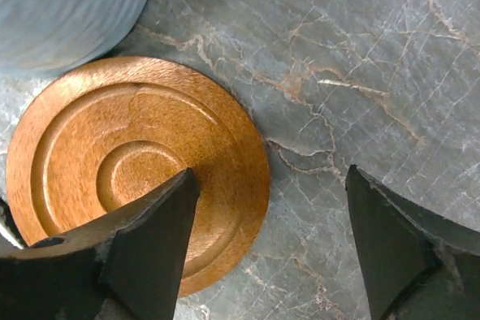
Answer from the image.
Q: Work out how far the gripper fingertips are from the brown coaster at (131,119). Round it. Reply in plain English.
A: The gap between the jaw tips and the brown coaster is about 0.06 meters.
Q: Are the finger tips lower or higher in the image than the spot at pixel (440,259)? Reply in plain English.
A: The finger tips are higher in the image.
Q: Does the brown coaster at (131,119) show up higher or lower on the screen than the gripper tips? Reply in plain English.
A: In the camera image, the brown coaster at (131,119) appears higher than the gripper tips.
